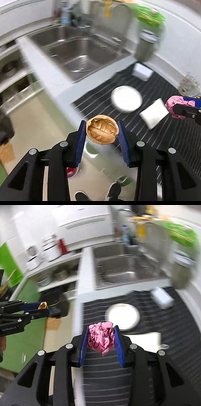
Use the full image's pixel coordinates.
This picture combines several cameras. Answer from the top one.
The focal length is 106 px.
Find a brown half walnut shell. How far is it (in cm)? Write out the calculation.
Position in the image: (103, 131)
Opposite edges: (102, 114), (102, 144)
Size in the image = 144 − 114 = 30 px
Actual size ≈ 3.4 cm
Distance from the camera = focal length × actual size / size in the image = 106 × 3.4 / 30 = 12.0 cm
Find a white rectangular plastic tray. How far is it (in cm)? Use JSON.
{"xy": [142, 71], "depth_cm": 40.6}
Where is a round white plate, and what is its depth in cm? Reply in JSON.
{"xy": [126, 98], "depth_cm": 34.3}
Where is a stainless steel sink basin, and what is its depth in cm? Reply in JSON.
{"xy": [82, 53], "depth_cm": 68.9}
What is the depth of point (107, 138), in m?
0.110
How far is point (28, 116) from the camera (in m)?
1.049
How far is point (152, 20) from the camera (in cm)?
34.2
